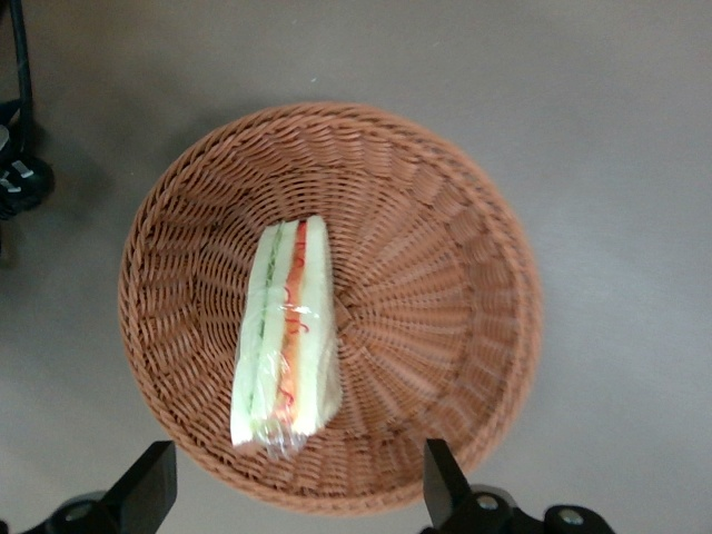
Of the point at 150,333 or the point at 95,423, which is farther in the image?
the point at 95,423

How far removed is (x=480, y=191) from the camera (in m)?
0.274

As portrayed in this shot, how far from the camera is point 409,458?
32.9 centimetres

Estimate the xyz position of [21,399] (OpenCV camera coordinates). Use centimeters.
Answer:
(-31.0, 11.7, 39.5)

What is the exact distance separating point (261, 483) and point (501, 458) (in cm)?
19.5

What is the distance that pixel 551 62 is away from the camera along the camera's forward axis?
0.301 metres

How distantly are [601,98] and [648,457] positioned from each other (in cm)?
28.1

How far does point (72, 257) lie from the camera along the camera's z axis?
0.364 m

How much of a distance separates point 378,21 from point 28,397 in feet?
1.449

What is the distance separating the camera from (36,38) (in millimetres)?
335

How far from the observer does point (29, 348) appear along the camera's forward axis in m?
0.384

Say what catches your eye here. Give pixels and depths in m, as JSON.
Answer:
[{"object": "reddish wicker basket", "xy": [445, 223], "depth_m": 0.318}, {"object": "wrapped sandwich", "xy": [286, 335], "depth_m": 0.261}]

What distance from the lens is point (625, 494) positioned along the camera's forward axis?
1.150ft

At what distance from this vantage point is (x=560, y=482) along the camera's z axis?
35.5 centimetres

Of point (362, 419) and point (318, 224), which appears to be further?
point (362, 419)

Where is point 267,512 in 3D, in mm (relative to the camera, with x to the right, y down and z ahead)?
(-83, 218, 390)

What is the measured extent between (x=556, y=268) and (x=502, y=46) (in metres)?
0.166

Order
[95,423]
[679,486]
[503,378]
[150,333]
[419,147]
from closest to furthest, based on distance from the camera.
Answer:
1. [419,147]
2. [503,378]
3. [150,333]
4. [679,486]
5. [95,423]
